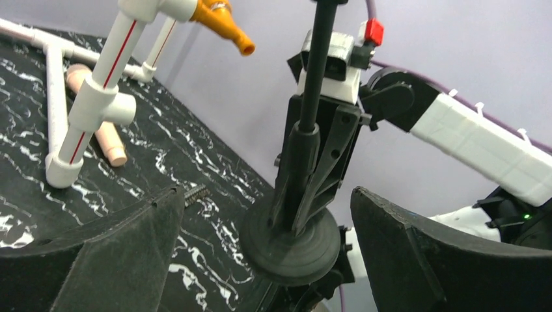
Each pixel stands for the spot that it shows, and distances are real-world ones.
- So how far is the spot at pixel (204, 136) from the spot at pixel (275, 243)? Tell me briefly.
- Best guess: 48.9 centimetres.
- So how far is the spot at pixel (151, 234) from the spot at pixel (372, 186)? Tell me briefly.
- Best guess: 65.1 centimetres.
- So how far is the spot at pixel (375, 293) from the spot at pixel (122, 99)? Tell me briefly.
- Best guess: 33.3 centimetres.
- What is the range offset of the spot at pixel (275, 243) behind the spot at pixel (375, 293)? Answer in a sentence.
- The spot at pixel (275, 243) sits 15.8 centimetres further back.
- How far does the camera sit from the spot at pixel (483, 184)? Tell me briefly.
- 60.2 centimetres.
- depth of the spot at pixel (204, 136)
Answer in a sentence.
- It's roughly 71.0 centimetres from the lens.
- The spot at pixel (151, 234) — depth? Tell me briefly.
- Roughly 11.0 centimetres from the viewpoint.
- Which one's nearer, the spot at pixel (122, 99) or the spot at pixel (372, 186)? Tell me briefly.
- Closer: the spot at pixel (122, 99)
